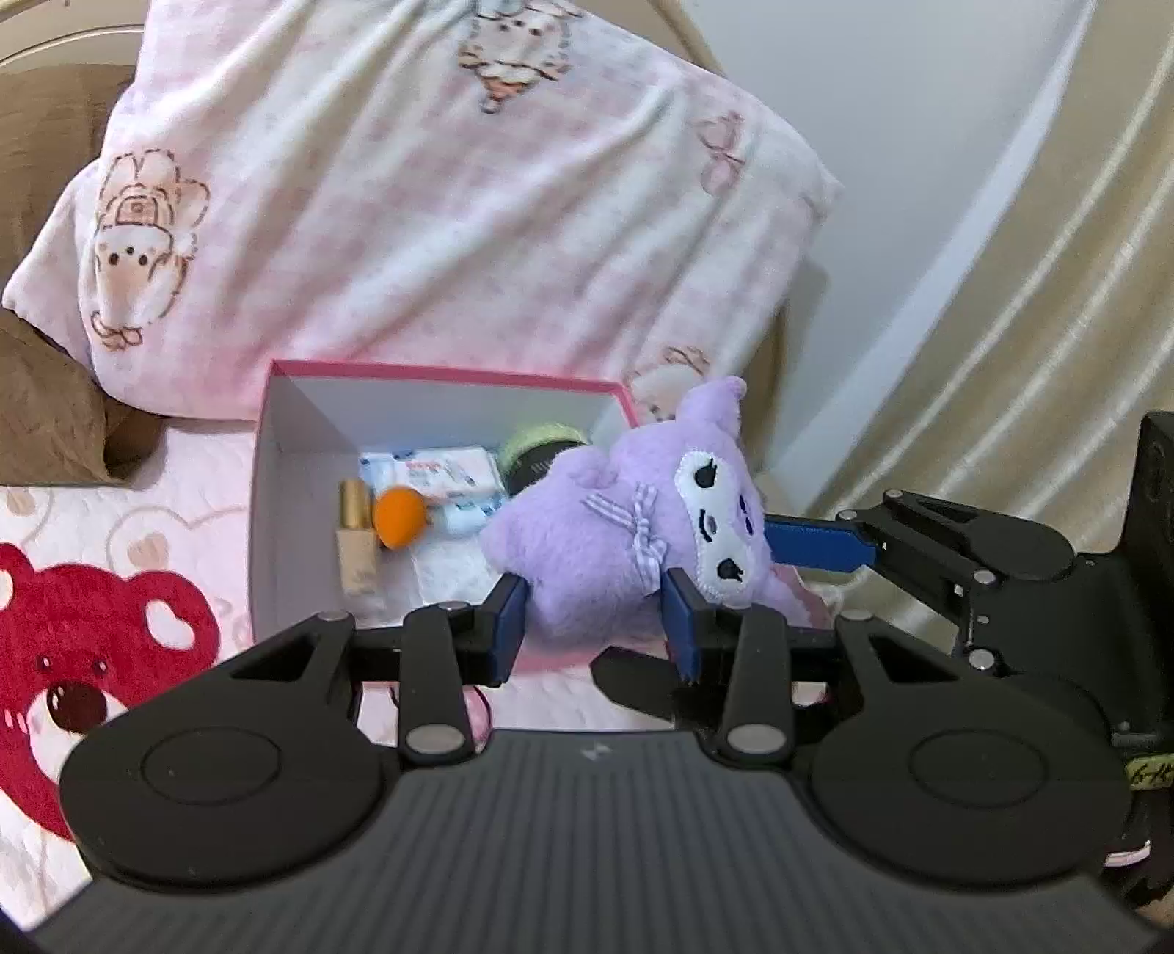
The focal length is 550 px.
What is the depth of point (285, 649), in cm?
7.9
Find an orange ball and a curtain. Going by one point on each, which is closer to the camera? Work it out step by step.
Orange ball: at (400, 515), depth ≈ 35.5 cm
Curtain: at (1028, 330), depth ≈ 51.8 cm
Comparison: 35.5 < 51.8
Closer: orange ball
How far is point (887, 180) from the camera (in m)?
0.63
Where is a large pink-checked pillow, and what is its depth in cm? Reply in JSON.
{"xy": [439, 205], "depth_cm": 34.4}
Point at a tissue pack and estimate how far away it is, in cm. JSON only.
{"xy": [439, 470], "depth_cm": 41.0}
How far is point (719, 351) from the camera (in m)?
0.50
